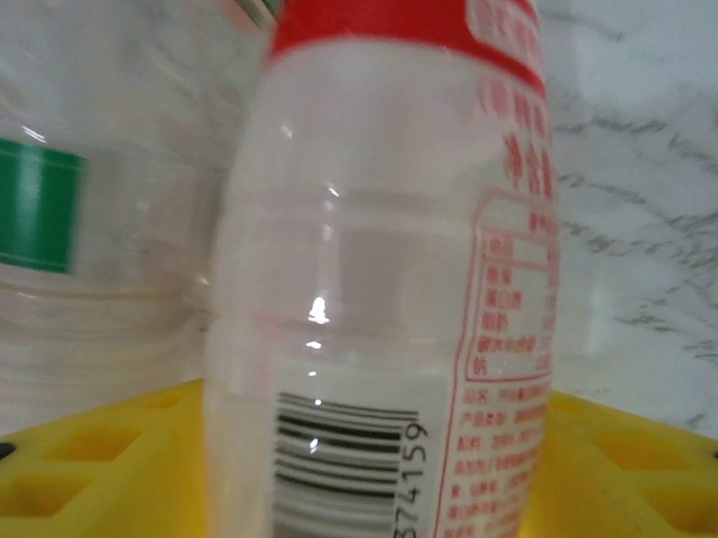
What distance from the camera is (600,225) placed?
0.099 m

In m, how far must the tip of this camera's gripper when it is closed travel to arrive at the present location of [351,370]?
0.040

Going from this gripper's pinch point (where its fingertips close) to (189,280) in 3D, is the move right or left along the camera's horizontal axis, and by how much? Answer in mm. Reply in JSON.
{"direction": "left", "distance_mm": 42}

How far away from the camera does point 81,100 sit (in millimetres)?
112

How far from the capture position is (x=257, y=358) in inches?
2.50

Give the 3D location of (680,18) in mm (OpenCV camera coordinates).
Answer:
(73, -56, 98)

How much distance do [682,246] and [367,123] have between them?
0.266 feet

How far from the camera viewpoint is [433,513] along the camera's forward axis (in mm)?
61

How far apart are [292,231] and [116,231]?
0.232ft

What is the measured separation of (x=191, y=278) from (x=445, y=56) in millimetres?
77

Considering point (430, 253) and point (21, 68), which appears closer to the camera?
point (430, 253)

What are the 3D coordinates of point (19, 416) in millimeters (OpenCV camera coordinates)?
(-87, 39, 113)

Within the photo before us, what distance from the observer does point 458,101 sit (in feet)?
0.209

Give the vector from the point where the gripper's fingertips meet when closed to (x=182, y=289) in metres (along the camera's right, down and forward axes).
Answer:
(-0.044, -0.024, 0.013)

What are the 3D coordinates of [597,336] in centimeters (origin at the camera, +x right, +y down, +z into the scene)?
(5.4, 1.6, 9.9)

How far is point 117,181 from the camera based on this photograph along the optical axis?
0.111 m

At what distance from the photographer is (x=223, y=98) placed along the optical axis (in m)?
0.109

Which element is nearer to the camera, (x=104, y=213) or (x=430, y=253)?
(x=430, y=253)

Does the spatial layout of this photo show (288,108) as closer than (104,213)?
Yes

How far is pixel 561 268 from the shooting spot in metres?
0.100

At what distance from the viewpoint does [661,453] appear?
68 mm

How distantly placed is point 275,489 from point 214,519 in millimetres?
14

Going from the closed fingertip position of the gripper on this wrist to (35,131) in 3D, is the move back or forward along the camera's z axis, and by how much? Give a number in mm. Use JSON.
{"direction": "forward", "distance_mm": 18}

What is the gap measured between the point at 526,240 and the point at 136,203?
9.4cm

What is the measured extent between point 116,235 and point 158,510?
7.1 centimetres
